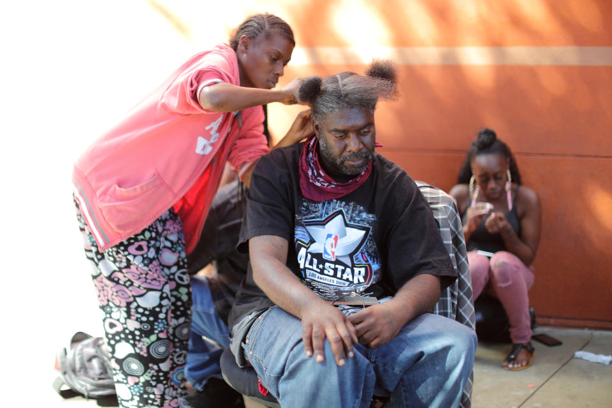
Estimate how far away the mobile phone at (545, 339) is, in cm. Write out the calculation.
Edge pixels: (534, 334), (559, 346)
Real size parallel to the image plane ≈ 17.8 cm
Size in the image = √((559 − 534)² + (346 − 334)²) = 28 px
Focal length ≈ 560 px
Depth = focal length × real size ÷ size in the image = 560 × 17.8 ÷ 28 = 356.0 cm
